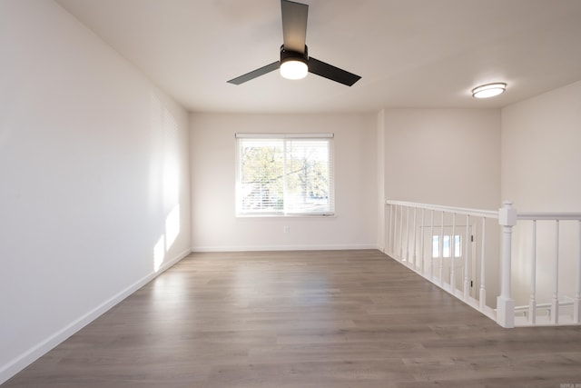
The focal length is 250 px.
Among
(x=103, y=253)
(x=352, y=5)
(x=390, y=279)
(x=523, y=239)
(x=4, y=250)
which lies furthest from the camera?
(x=523, y=239)

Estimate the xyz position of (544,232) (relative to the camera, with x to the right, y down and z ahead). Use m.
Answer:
(3.53, 0.53, 3.43)

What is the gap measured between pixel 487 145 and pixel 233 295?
182 inches

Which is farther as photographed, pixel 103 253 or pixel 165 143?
pixel 165 143

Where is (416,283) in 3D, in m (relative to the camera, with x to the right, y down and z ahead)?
(1.44, 1.02, 2.82)

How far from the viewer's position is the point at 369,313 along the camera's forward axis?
2133mm

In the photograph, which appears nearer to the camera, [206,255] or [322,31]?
[322,31]

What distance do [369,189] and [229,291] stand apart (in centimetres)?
290

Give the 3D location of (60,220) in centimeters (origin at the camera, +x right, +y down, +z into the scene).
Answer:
(-163, 19, 174)

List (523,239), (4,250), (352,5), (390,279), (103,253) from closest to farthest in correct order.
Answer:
(4,250) < (352,5) < (103,253) < (390,279) < (523,239)

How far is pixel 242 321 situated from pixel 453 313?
1788 mm

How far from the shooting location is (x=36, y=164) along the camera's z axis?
158cm

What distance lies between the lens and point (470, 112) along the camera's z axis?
13.5ft

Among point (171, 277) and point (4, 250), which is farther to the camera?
point (171, 277)

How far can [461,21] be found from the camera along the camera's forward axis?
1.94 m

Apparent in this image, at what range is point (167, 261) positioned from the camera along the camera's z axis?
3.41 metres

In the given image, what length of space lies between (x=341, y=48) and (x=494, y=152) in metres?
3.56

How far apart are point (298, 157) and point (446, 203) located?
8.55 feet

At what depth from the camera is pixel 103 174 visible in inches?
85.4

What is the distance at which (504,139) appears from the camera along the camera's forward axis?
4.11m

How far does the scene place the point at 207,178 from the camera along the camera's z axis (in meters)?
4.24

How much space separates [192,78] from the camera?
290 centimetres

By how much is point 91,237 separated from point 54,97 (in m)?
1.07
